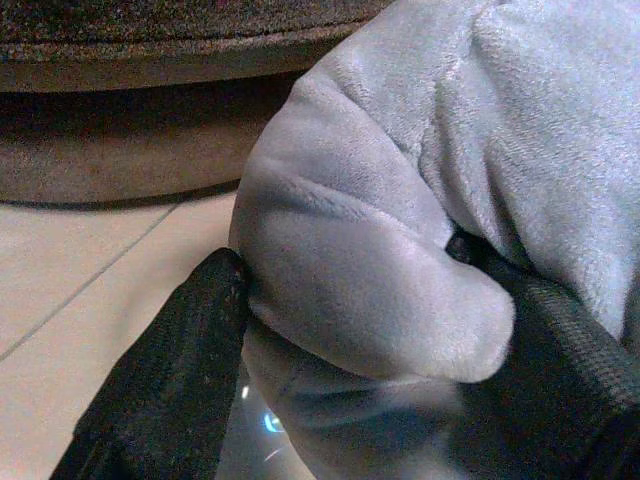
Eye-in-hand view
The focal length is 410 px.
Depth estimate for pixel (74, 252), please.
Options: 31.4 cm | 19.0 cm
31.4 cm
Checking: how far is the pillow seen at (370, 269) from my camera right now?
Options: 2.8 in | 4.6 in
2.8 in
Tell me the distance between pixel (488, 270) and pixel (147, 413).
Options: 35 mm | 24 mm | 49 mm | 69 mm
69 mm
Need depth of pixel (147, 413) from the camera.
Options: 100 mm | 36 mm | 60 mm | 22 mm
60 mm
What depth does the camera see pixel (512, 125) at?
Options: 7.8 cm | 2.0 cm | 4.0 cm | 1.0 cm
7.8 cm
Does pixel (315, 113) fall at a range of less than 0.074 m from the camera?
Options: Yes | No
No
